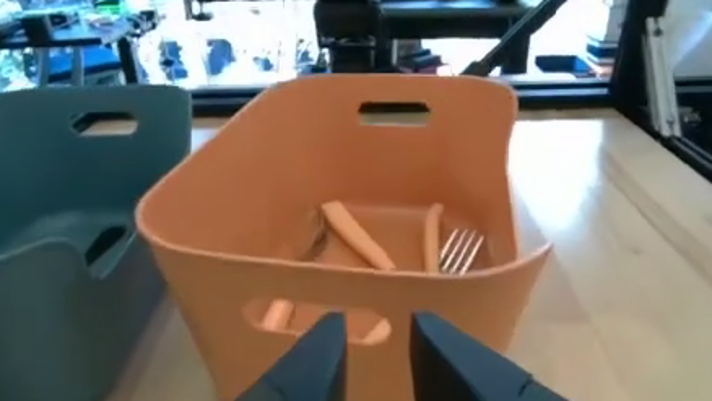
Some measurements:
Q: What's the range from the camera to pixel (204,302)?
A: Close to 0.228 meters.
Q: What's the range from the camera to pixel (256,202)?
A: Close to 0.375 meters.
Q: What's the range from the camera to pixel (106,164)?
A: Close to 0.451 meters.
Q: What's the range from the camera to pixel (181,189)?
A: Close to 0.274 meters.
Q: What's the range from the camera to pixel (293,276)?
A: Close to 0.206 meters.
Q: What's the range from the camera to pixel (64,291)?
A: Close to 0.234 meters.
